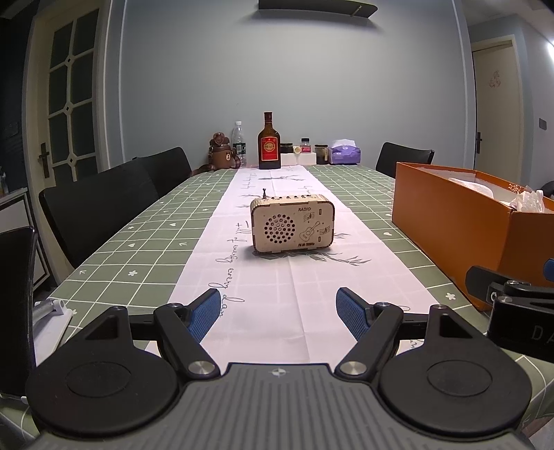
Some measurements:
### Where along the depth axis is the white runner seen at (x=277, y=297), counting from the camera (m)? A rough figure will do.
approx. 0.27 m

### what depth is the table seen at (x=131, y=249) at
Give it in m. A rough figure will do.
approx. 0.39 m

### The tissue pack seen at (x=344, y=152) vs the radio seen at (x=292, y=225): is the first one nearer the camera? Answer yes or no.
no

### Which one is farther, camera-wise: point (x=87, y=138) or point (x=212, y=432)?
point (x=87, y=138)

